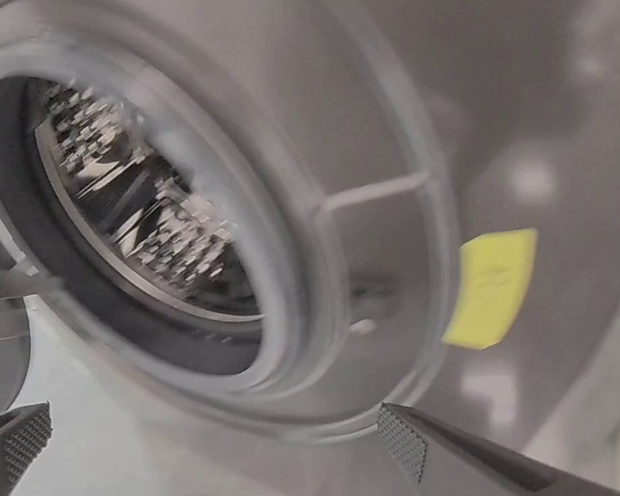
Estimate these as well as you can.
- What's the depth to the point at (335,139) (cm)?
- 11.1 cm
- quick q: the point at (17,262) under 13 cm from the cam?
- no
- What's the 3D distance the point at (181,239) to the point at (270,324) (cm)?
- 39.5 cm
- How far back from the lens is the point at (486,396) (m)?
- 0.158 m
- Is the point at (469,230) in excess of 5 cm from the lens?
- yes
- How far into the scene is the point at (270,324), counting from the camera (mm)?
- 188 mm
